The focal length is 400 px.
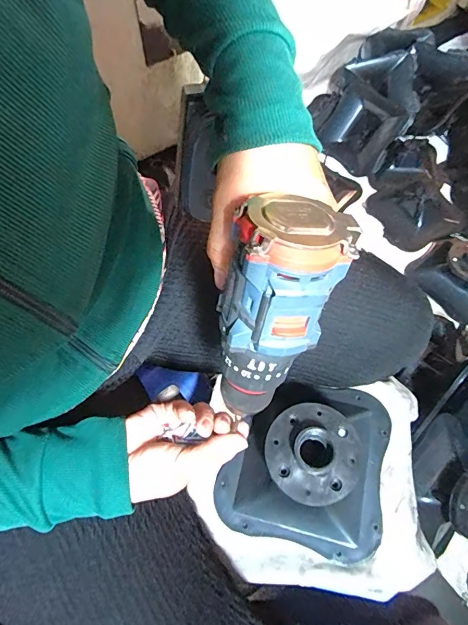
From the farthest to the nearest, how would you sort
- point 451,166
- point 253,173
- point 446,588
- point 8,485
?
point 451,166 → point 446,588 → point 8,485 → point 253,173

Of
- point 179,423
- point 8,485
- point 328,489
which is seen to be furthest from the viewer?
point 328,489

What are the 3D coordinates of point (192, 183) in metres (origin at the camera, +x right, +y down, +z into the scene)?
(-0.034, -0.105, 0.323)

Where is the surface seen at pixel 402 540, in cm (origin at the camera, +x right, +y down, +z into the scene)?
(18.2, 24.6, 43.1)

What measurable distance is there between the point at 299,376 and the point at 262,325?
0.27 m

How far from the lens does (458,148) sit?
1.06 metres

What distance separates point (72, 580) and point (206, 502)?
0.547 ft

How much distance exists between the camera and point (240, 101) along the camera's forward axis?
225mm

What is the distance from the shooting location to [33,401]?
309 millimetres

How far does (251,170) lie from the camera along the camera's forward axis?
220 millimetres

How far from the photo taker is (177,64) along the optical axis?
847mm

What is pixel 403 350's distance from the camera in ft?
1.48

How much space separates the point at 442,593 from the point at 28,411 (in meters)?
0.68

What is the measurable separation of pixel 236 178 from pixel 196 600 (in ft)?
1.08

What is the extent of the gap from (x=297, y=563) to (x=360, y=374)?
0.691 ft

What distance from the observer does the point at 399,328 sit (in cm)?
43.9

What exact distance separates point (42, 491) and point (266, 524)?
9.62 inches

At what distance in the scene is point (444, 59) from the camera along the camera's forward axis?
3.495ft

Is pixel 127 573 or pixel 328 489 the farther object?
pixel 328 489

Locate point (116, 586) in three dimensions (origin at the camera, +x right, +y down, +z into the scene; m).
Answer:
(-0.090, 0.209, 0.305)

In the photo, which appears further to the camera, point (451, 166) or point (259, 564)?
point (451, 166)

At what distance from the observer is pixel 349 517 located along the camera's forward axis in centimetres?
43.3
